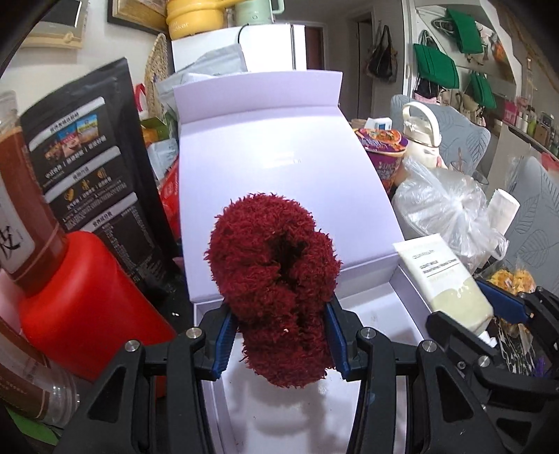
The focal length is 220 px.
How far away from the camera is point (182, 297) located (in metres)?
0.244

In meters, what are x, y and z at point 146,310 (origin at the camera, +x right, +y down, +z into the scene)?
(-0.106, 0.060, 0.142)

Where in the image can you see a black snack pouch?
(87,168)

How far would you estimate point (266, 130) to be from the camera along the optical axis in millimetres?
239

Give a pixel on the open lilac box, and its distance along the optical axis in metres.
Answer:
[381, 307], 0.216 metres

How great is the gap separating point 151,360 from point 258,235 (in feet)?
0.228

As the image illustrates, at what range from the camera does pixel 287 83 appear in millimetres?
229

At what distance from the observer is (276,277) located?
9.0 cm

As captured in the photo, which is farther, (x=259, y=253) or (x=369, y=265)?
(x=369, y=265)

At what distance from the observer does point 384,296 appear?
22.5 cm

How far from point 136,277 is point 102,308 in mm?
110

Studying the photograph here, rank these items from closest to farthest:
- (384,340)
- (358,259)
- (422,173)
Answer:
(384,340) < (358,259) < (422,173)

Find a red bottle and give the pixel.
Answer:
[80, 300]

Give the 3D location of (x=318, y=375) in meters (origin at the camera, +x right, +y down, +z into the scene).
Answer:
(0.022, 0.078, 0.100)

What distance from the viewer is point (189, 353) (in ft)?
0.215

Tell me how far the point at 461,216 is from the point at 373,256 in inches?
4.90

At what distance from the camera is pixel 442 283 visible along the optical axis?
4.18 inches

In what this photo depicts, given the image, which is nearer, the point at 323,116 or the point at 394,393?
the point at 394,393

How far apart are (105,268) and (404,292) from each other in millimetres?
281

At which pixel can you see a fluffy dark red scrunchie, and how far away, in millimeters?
[276,279], 92 millimeters

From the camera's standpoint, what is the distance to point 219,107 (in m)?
0.234
